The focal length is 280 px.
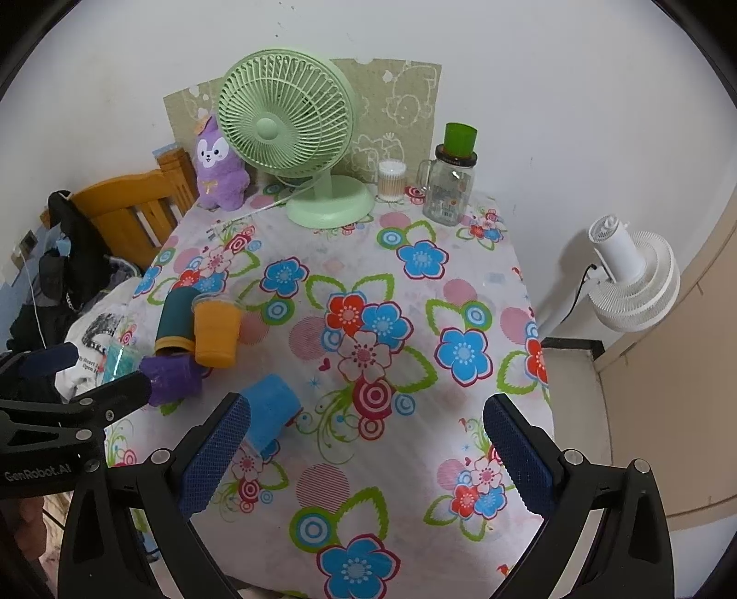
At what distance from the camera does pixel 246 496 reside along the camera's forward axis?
253mm

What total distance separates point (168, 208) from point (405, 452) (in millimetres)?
845

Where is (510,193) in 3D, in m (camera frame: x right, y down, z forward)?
(0.337, -0.285, 0.559)

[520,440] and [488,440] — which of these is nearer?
[520,440]

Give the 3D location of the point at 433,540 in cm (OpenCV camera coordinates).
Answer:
(7.2, 24.2, 22.7)

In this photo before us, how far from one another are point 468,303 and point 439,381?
132mm

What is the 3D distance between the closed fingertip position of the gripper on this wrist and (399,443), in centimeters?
19.9

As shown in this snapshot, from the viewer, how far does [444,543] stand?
0.224 meters

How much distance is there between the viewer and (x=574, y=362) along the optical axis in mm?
1086

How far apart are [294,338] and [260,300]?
0.089 m

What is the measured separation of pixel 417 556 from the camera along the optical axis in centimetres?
21.7

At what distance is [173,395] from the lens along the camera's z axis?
0.282m

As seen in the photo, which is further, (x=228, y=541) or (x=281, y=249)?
(x=281, y=249)

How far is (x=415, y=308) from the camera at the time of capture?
39.4cm

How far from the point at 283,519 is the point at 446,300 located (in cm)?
35.8

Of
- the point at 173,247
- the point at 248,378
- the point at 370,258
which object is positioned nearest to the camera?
the point at 248,378

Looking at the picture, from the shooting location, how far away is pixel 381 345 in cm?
36.2

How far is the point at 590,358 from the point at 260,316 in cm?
148.0

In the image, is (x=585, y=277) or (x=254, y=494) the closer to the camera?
(x=254, y=494)

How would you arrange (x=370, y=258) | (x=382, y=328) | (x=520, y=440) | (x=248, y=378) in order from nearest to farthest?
(x=520, y=440), (x=248, y=378), (x=382, y=328), (x=370, y=258)

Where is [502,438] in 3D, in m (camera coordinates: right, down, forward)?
(0.050, 0.046, 0.089)

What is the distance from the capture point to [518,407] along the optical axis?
12.17 inches

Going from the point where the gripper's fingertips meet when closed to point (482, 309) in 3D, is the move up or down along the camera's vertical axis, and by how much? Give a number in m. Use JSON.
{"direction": "up", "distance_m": 0.045}

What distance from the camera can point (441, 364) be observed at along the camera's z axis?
0.346m

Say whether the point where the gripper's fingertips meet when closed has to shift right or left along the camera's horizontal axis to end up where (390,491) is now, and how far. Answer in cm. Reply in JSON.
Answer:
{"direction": "right", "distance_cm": 2.5}

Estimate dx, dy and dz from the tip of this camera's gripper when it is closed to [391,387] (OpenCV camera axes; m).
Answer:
(0.029, 0.048, 0.197)

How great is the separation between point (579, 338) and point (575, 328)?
4.66 inches
